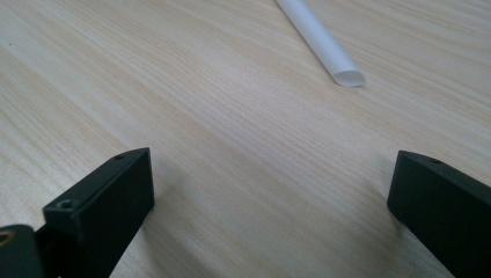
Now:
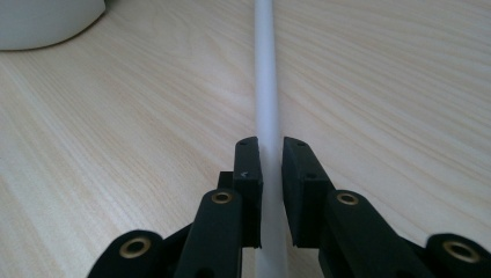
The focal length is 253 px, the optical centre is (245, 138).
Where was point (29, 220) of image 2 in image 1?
[56, 92]
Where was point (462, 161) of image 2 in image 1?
[459, 24]
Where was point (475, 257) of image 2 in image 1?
on the gripper
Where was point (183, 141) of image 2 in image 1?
[202, 23]
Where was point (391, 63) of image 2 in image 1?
out of view
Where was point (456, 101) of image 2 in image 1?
out of view
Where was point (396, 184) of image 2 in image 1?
[405, 44]
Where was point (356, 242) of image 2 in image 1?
on the gripper
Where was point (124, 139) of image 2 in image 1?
[141, 24]
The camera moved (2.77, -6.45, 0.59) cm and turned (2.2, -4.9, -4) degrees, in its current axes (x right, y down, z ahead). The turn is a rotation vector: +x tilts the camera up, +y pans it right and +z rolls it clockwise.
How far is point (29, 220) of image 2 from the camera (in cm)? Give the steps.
In image 1: (56, 92)
Lens distortion: small
Without the rotation = (56, 92) rotated by (-2.2, 4.9, 4) degrees = (92, 93)
Parallax in y = 93 - 220 = -127 px
Pixels from centre = 93 - 138 = -45 px
Depth = (focal length * move down - pixels from centre * move ahead) / parallax = (253 * (-6.45) - (-45) * 0.59) / (-127) = (-1631.85 - (-26.55)) / (-127) = -1605.3 / (-127) = 12.6 cm
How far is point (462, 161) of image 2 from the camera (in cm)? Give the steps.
In image 1: (459, 24)
Lens distortion: small
Without the rotation = (459, 24) rotated by (-2.2, 4.9, 4) degrees = (503, 44)
Parallax in y = 44 - 161 = -117 px
Pixels from centre = 44 - 138 = -94 px
Depth = (focal length * move down - pixels from centre * move ahead) / parallax = (253 * (-6.45) - (-94) * 0.59) / (-117) = (-1631.85 - (-55.46)) / (-117) = -1576.39 / (-117) = 13.5 cm
